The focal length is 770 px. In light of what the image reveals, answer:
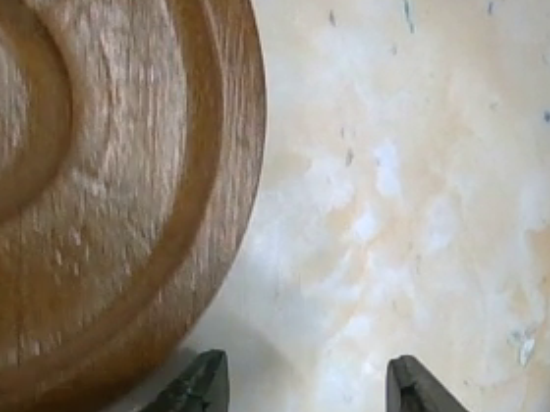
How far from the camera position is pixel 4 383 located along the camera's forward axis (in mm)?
120

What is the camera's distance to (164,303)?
0.439 feet

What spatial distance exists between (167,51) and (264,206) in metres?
0.039

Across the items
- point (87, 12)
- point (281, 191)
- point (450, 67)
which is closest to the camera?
point (87, 12)

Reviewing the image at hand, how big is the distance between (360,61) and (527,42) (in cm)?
5.6

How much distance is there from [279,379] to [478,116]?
81mm

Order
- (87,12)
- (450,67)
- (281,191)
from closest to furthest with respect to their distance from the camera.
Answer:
(87,12) → (281,191) → (450,67)

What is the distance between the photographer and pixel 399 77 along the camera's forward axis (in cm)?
17.4

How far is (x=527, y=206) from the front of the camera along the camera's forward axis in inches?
8.00

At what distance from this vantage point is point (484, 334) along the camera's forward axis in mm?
197

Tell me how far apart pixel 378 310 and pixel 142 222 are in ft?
0.220

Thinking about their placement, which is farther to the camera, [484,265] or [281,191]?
[484,265]

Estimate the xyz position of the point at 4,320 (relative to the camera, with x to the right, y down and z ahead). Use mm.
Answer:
(-42, 18, 120)

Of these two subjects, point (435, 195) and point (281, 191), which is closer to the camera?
point (281, 191)

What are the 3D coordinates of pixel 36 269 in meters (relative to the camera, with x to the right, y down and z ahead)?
(-0.038, 0.010, 0.123)

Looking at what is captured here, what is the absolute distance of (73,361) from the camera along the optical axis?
126mm

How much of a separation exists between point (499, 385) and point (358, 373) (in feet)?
0.171

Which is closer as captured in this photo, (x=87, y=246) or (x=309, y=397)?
(x=87, y=246)

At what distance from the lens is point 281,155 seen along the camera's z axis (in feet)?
0.517

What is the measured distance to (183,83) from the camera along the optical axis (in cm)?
13.4

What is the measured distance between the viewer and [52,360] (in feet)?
0.405

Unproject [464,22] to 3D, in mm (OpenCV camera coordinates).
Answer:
(45, -43, 184)

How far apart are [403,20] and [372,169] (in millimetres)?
34
